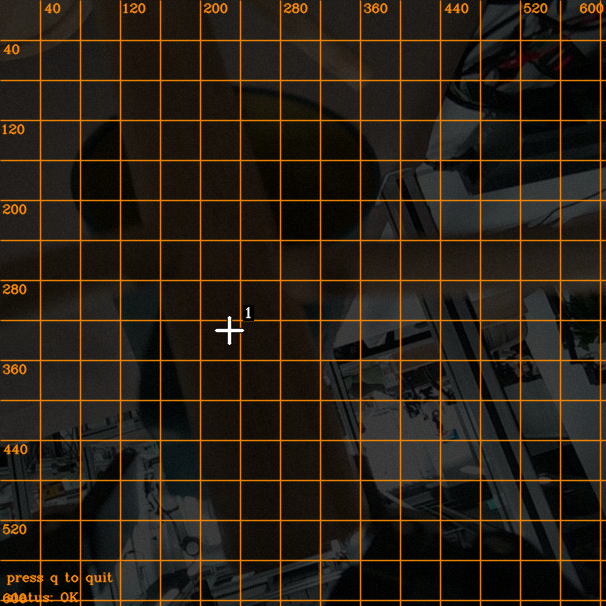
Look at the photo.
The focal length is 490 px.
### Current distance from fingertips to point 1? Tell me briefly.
roughly 0.102 m

